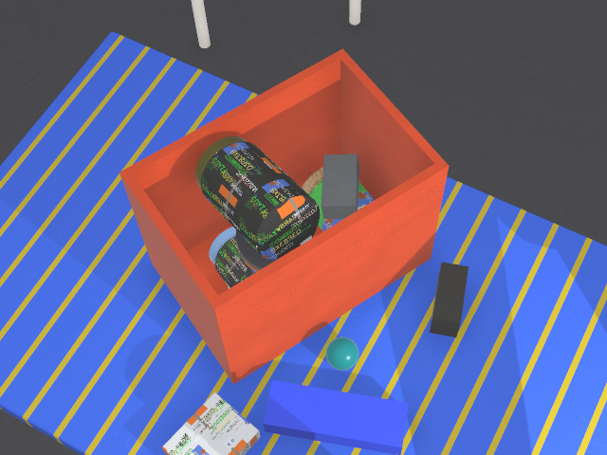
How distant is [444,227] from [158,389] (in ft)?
1.380

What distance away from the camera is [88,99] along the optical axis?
4.515 feet

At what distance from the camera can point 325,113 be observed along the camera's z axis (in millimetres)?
1194

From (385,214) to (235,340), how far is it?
0.709 ft

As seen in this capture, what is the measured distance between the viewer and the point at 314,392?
1.120 meters

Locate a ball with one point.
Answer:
(341, 354)

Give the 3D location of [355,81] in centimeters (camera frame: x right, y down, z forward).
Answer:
(6.0, -17.0, 112.0)

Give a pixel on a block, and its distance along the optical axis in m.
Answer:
[336,417], 1.105 m

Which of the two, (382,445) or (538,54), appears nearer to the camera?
(382,445)

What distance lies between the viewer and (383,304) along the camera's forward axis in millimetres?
1207

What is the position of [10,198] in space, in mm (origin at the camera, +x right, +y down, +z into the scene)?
(-396, -39, 1297)

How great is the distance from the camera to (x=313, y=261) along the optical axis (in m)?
1.023

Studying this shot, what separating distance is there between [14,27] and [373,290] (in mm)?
1586

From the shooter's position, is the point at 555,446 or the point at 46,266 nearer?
the point at 555,446

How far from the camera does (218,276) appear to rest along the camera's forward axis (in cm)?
122.9

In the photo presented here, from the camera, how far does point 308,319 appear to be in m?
1.145

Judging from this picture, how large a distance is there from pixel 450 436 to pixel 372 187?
13.19 inches

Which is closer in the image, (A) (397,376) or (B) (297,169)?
(A) (397,376)

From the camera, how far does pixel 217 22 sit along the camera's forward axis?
2418mm
